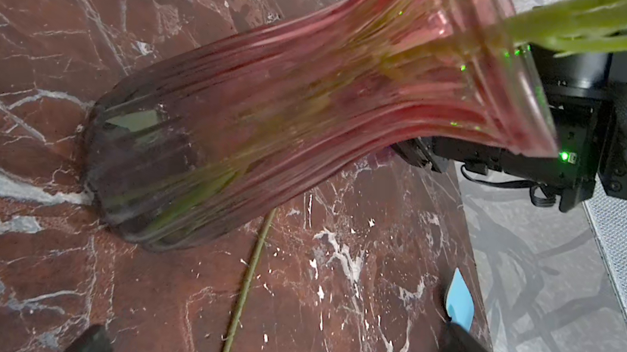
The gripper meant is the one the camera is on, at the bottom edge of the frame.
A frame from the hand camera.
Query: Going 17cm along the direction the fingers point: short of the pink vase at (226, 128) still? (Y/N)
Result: N.
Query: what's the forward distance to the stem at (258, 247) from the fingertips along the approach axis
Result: Roughly 181mm ahead of the tips.
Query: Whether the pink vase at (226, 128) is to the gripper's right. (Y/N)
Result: N.
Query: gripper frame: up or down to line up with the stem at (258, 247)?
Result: Go down.
